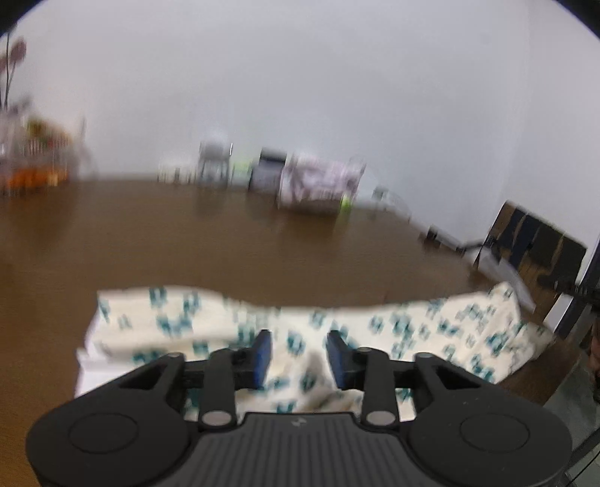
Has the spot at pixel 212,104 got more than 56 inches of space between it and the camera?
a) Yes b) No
b
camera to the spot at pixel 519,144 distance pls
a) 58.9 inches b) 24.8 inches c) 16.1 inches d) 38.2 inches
d
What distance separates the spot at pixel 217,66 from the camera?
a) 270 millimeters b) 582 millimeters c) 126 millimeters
b
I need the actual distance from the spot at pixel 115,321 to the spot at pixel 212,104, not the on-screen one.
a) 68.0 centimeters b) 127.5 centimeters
a
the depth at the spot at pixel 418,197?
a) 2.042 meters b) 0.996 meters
b
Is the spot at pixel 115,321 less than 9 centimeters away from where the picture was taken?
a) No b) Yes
a
